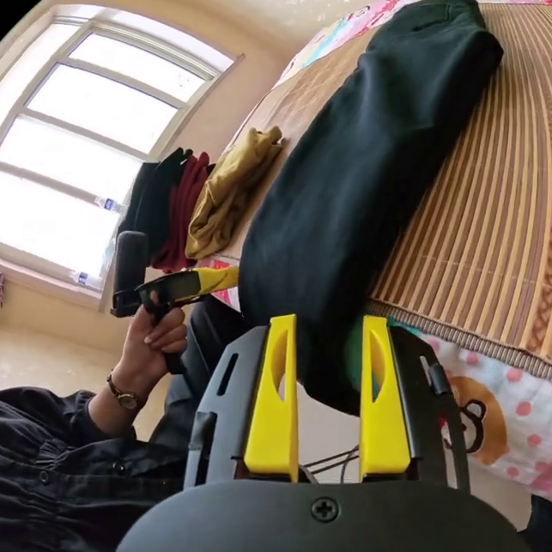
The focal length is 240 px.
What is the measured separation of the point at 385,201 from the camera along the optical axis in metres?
0.157

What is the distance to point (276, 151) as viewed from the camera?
44.4 centimetres

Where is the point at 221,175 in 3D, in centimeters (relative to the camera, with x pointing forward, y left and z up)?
(40.6, 9.8, 17.4)

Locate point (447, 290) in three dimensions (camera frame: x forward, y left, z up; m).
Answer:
(0.127, -0.107, -0.005)

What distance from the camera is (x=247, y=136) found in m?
0.419

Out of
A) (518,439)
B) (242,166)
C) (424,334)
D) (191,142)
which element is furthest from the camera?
(191,142)

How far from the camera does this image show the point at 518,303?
0.287 ft

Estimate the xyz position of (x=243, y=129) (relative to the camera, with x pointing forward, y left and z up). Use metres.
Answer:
(0.934, 0.156, 0.612)

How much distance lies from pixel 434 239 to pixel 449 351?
0.265 feet

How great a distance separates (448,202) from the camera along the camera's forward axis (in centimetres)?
15.0

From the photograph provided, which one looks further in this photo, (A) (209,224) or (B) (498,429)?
(A) (209,224)

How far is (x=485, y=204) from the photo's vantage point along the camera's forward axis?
0.125 meters

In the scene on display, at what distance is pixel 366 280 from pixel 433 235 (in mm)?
60

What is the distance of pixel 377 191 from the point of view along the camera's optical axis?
6.17 inches

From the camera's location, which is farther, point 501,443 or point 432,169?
point 432,169

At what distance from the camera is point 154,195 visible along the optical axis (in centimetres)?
55.8

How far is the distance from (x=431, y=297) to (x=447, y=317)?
0.018 m

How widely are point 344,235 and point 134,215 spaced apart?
1.906ft

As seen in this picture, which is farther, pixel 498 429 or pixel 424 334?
pixel 424 334

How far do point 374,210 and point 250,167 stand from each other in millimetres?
321

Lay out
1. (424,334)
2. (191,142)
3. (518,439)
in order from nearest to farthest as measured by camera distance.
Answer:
(518,439)
(424,334)
(191,142)

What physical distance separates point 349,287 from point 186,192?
1.743 ft

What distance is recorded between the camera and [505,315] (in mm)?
92
